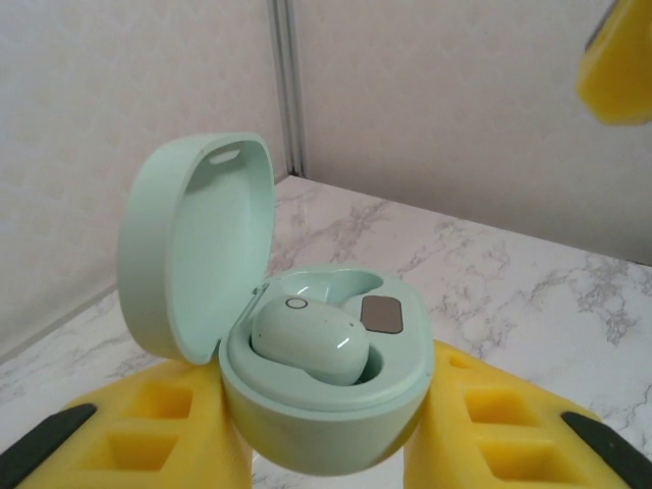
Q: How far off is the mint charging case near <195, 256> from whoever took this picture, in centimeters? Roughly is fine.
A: 8 centimeters.
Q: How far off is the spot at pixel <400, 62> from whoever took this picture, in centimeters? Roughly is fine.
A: 67 centimeters.
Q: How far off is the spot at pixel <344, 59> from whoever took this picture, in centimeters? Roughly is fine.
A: 72 centimeters.
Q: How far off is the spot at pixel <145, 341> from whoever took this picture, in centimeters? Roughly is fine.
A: 6 centimeters.
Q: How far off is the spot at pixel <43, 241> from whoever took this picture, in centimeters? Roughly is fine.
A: 51 centimeters.
